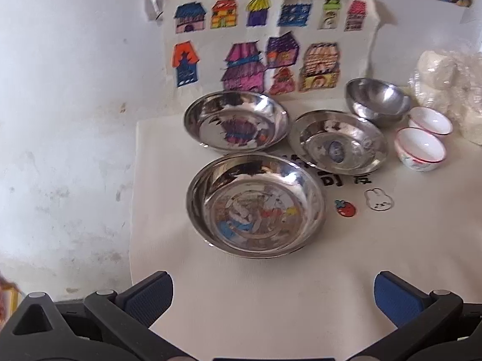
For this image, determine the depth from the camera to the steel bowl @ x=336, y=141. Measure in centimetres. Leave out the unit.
48.9
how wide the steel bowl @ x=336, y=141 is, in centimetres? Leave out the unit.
15.3
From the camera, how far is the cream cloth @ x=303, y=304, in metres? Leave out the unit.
0.308
